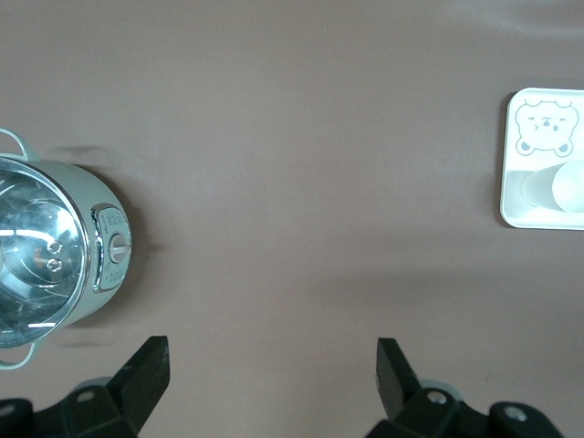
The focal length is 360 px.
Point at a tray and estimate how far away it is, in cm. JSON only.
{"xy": [508, 164], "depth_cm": 56.7}
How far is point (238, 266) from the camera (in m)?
0.575
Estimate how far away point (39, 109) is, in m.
0.556
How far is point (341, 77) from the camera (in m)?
0.558
